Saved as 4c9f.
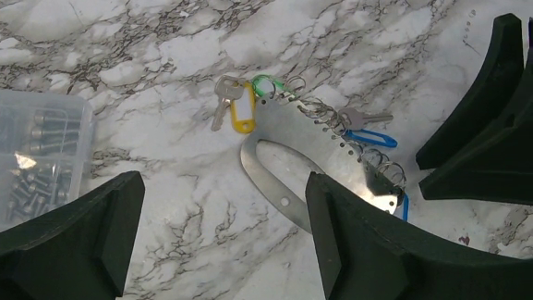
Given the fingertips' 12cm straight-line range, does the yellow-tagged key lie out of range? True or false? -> True.
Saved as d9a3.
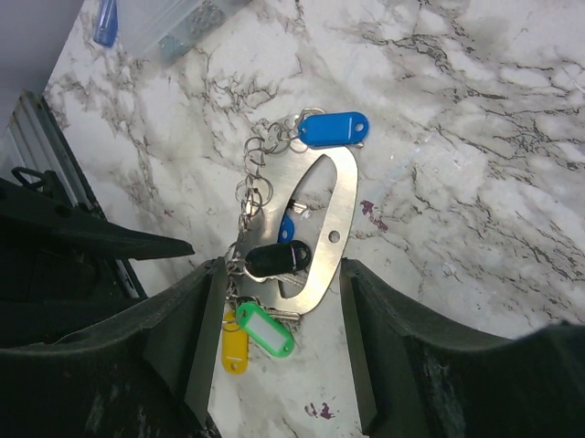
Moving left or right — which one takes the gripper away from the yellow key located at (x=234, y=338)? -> Right.
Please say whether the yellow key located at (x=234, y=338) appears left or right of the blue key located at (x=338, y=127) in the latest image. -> Left.
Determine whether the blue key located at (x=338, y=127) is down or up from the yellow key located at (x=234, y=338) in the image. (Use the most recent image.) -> Up.
